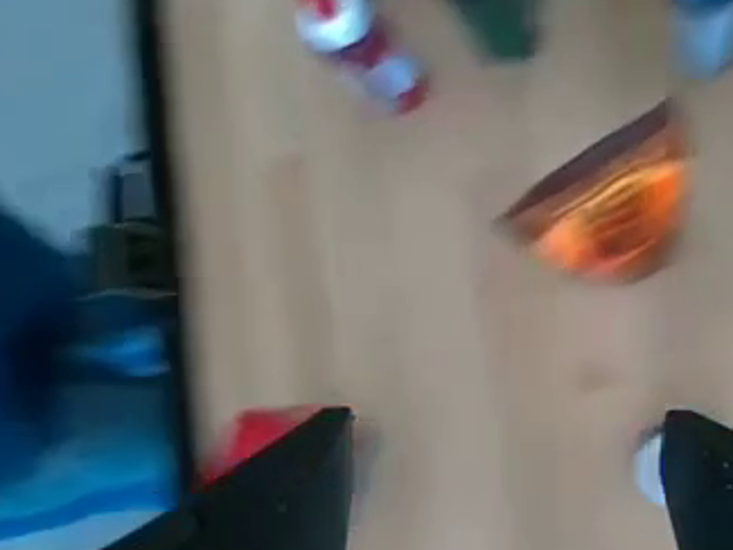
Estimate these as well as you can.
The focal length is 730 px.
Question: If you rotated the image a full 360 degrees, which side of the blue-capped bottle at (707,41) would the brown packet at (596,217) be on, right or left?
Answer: Left.

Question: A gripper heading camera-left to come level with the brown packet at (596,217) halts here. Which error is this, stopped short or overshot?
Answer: Overshot.

